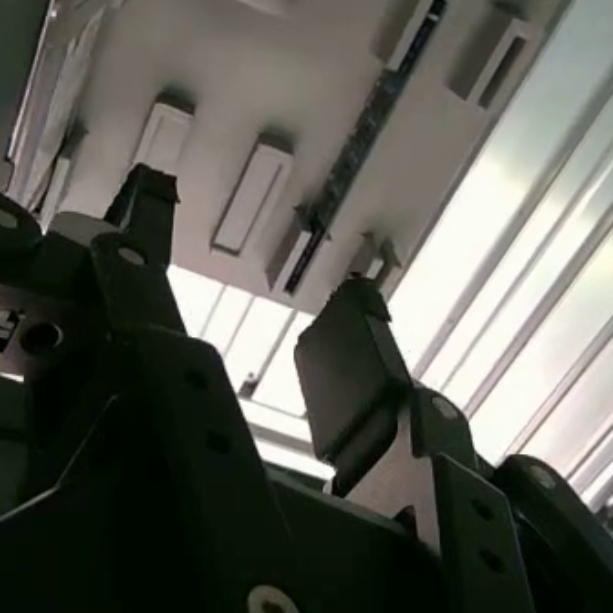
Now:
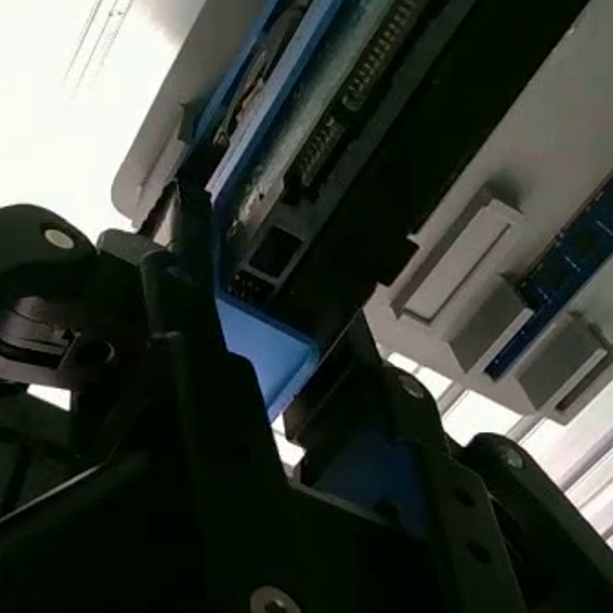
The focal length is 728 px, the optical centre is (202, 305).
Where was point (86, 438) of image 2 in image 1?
on the gripper
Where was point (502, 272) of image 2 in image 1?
[295, 206]
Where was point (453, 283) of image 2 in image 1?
[249, 219]
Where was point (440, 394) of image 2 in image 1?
[276, 319]
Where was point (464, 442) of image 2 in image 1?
hidden
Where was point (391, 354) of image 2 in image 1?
[226, 289]
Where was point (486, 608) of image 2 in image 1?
on the gripper
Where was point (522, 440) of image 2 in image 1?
hidden
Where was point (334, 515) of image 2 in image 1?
on the gripper
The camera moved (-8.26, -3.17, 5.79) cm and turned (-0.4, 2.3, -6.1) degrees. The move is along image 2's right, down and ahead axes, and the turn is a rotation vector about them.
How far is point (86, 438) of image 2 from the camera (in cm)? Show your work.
Match in image 1: it moves with the camera, so can't triangulate
Depth: about 10.0 cm
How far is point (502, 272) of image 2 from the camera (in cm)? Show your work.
Match in image 1: (295, 206)
Lens distortion: small
Corrected for the turn = (295, 206) rotated by (0.4, -2.3, 6.1) degrees = (276, 210)
Shift in x = 276 - 502 = -226 px
Pixels from centre = 276 - 202 = 74 px
Depth = (focal length * move right - pixels from centre * move ahead) / shift = (728 * (-8.26) - 74 * 5.79) / (-226) = (-6013.28 - 428.46) / (-226) = -6441.74 / (-226) = 28.5 cm
